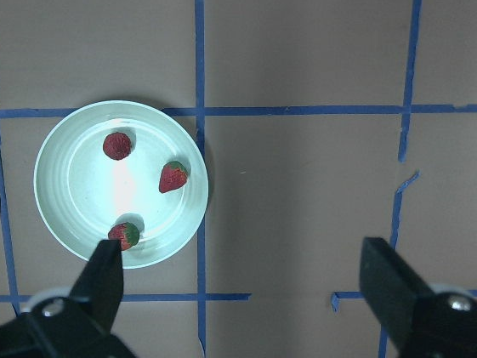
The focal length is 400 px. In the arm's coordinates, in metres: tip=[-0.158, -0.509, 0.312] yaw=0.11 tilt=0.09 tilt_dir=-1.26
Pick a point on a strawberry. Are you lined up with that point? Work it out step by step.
Strawberry: at (173, 177)
Going straight down, the gripper lands at: (222, 105)
Offset right in the image ≈ -0.057 m
Offset up in the image ≈ -0.076 m
Image right, in the arm's axes = (cos(yaw), sin(yaw)) = (cos(0.11), sin(0.11)) = (0.994, 0.110)
Image up, in the arm's axes = (-sin(yaw), cos(yaw)) = (-0.110, 0.994)
Move = offset right × image right + offset up × image up = -0.057 × (0.994, 0.110) + (-0.076) × (-0.110, 0.994) = (-0.048, -0.082) m
Goal = tip + move = (-0.158, -0.509) + (-0.048, -0.082) = (-0.206, -0.591) m
Length of the move = √((-0.048)² + (-0.082)²) = 0.095 m
Lined up (within 0.02 m)? 0.095 ≥ 0.02, so no
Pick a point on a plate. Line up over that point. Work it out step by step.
Plate: at (88, 192)
Going straight down, the gripper lands at: (222, 105)
Offset right in the image ≈ -0.164 m
Offset up in the image ≈ -0.103 m
Image right, in the arm's axes = (cos(yaw), sin(yaw)) = (cos(0.11), sin(0.11)) = (0.994, 0.110)
Image up, in the arm's axes = (-sin(yaw), cos(yaw)) = (-0.110, 0.994)
Move = offset right × image right + offset up × image up = -0.164 × (0.994, 0.110) + (-0.103) × (-0.110, 0.994) = (-0.152, -0.120) m
Goal = tip + move = (-0.158, -0.509) + (-0.152, -0.120) = (-0.310, -0.629) m
Length of the move = √((-0.152)² + (-0.120)²) = 0.194 m
Lined up already (within 0.02 m)? 0.194 ≥ 0.02, so no
